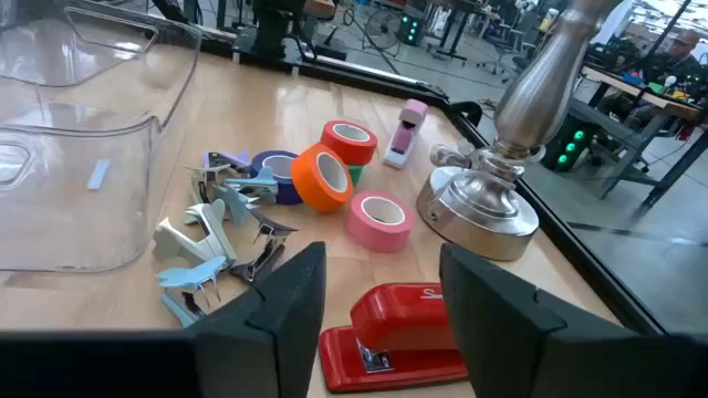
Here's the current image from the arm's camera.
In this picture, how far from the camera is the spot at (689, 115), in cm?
Approximately 243.8 centimetres.
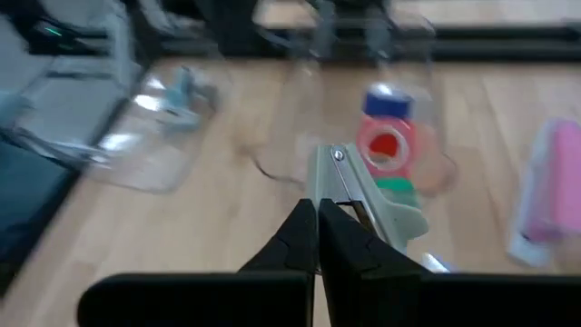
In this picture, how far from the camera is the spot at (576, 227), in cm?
Approximately 22.7 centimetres.
